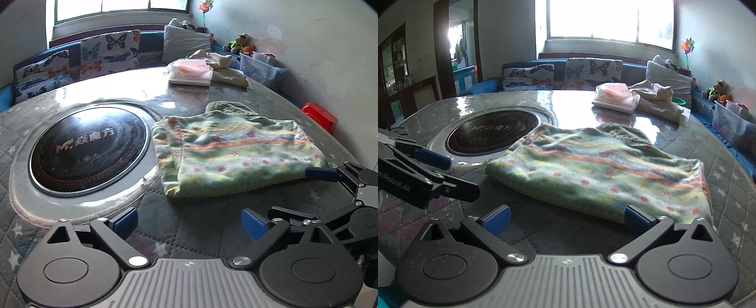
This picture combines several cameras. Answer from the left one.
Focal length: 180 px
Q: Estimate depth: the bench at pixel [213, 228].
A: 18.9 centimeters
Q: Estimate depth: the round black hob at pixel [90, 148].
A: 26.6 centimeters
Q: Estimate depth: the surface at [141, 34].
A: 157.1 centimeters
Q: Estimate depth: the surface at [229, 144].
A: 27.4 centimeters
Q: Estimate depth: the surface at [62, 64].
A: 122.9 centimeters
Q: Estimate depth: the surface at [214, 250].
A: 17.0 centimeters
